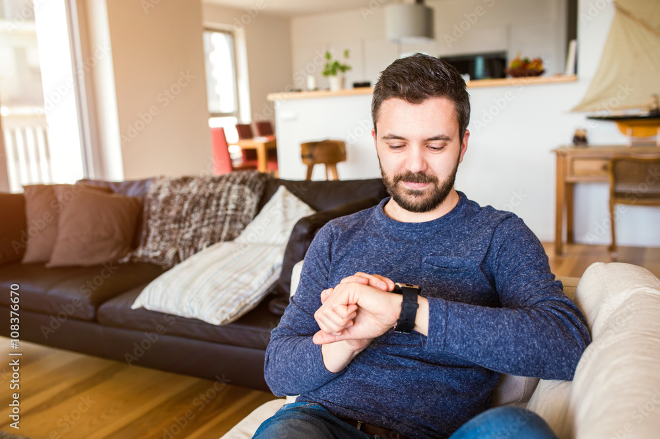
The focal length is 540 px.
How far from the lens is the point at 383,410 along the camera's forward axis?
1.00 meters

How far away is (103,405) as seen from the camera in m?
2.13

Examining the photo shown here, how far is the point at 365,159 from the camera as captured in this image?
4.95 meters

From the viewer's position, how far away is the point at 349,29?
8.70m

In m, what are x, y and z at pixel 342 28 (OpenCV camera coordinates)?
(0.21, -3.10, 8.73)

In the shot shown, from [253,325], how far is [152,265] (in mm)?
916

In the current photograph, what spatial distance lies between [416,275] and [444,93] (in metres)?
0.36

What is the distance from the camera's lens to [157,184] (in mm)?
2879

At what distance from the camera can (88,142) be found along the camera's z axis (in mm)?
4391

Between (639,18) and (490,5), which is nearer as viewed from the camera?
(639,18)

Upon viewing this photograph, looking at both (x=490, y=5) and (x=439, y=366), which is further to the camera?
(x=490, y=5)

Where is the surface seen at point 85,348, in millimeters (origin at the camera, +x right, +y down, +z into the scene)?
(-1066, 562, 2354)

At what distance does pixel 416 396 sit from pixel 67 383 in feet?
6.24

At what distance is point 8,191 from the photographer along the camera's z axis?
3.88 meters

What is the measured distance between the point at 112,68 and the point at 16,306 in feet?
7.87

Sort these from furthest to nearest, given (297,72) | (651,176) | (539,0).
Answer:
(297,72), (539,0), (651,176)

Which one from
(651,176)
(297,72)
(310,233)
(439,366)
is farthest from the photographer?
(297,72)

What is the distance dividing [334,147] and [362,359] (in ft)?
12.0

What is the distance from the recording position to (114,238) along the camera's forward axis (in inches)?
107

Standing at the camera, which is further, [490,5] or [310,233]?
[490,5]

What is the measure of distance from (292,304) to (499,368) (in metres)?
0.45

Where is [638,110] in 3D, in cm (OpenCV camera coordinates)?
(219, -78, 384)

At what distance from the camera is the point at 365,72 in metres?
8.70
